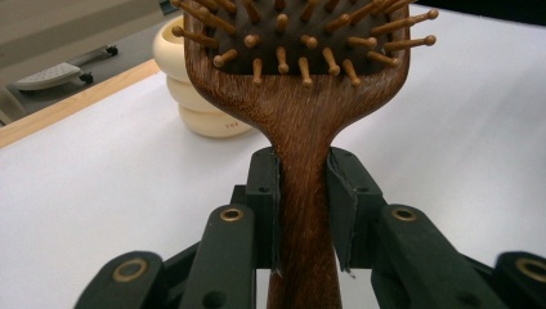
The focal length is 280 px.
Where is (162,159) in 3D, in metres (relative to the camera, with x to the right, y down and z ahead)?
(-0.111, 0.004, 0.280)

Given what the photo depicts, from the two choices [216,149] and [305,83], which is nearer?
[305,83]

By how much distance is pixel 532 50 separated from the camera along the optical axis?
33.4cm

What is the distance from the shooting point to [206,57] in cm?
8.5

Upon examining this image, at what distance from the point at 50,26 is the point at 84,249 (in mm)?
1272

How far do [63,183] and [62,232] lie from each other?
2.43 inches

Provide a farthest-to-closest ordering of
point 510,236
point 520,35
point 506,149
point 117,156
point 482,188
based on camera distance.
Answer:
point 520,35 > point 117,156 > point 506,149 > point 482,188 > point 510,236

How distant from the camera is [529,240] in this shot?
18.6 centimetres

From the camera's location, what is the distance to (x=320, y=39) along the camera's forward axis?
84 millimetres

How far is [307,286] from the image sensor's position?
0.082 metres

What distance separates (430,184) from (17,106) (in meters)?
1.895

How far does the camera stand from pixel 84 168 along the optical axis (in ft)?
0.934

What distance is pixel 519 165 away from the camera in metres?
0.226

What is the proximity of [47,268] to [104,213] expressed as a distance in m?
0.054

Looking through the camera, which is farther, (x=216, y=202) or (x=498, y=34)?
(x=498, y=34)

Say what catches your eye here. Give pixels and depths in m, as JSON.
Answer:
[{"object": "handle", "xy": [303, 213], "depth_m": 0.087}]

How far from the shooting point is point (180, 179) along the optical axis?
0.258 m

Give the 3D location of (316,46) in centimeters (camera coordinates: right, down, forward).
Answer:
(1.3, -3.3, 8.5)
